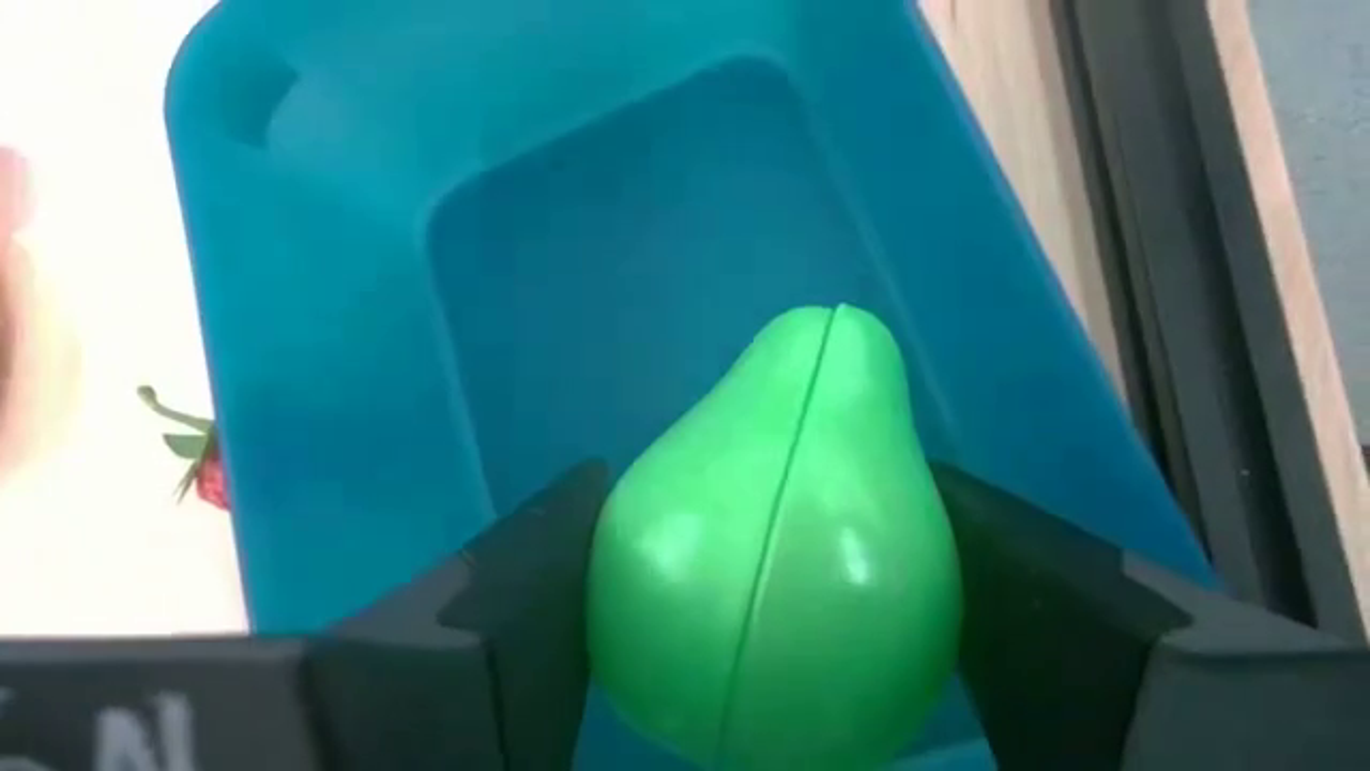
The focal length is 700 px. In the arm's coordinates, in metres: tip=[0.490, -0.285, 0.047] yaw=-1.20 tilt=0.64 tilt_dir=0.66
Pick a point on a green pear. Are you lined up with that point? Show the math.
Green pear: pixel (775, 534)
Going straight down, the gripper lands at: (750, 501)
Offset right in the image ≈ 0.006 m
Offset up in the image ≈ -0.006 m
Image right, in the arm's axes = (cos(yaw), sin(yaw)) = (cos(-1.20), sin(-1.20)) = (0.362, -0.932)
Image up, in the arm's axes = (-sin(yaw), cos(yaw)) = (0.932, 0.362)
Move = offset right × image right + offset up × image up = 0.006 × (0.362, -0.932) + (-0.006) × (0.932, 0.362) = (-0.003, -0.008) m
Target = tip + move = (0.490, -0.285) + (-0.003, -0.008) = (0.487, -0.293) m
Length of the move = √((-0.003)² + (-0.008)²) = 0.009 m
Lined up (within 0.02 m)? 0.009 < 0.02, so yes
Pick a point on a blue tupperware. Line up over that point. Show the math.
Blue tupperware: pixel (367, 386)
Going straight down, the gripper lands at: (750, 501)
Offset right in the image ≈ -0.081 m
Offset up in the image ≈ 0.025 m
Image right, in the arm's axes = (cos(yaw), sin(yaw)) = (cos(-1.20), sin(-1.20)) = (0.362, -0.932)
Image up, in the arm's axes = (-sin(yaw), cos(yaw)) = (0.932, 0.362)
Move = offset right × image right + offset up × image up = -0.081 × (0.362, -0.932) + 0.025 × (0.932, 0.362) = (-0.006, 0.085) m
Target = tip + move = (0.490, -0.285) + (-0.006, 0.085) = (0.484, -0.200) m
Length of the move = √((-0.006)² + 0.085²) = 0.085 m
Lined up already (within 0.02 m)? 0.085 ≥ 0.02, so no
